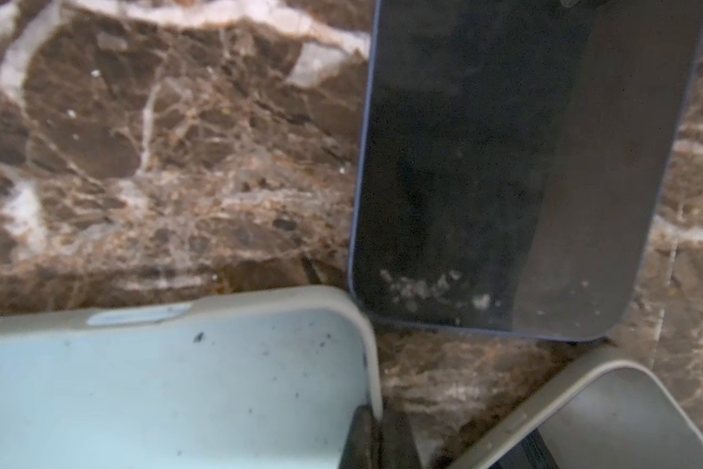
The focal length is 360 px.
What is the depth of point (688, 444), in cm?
10.8
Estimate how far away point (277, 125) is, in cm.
8.3
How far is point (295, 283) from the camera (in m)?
0.09
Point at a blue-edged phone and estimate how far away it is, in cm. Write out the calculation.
Location: (524, 122)
Edges: (367, 92), (680, 123)
Apparent size = sqrt((680 - 367)^2 + (123 - 92)^2) = 315 px
Physical size: about 7.0 cm
Distance = focal length * physical size / apparent size = 360 * 7.0 / 315 = 8.0 cm
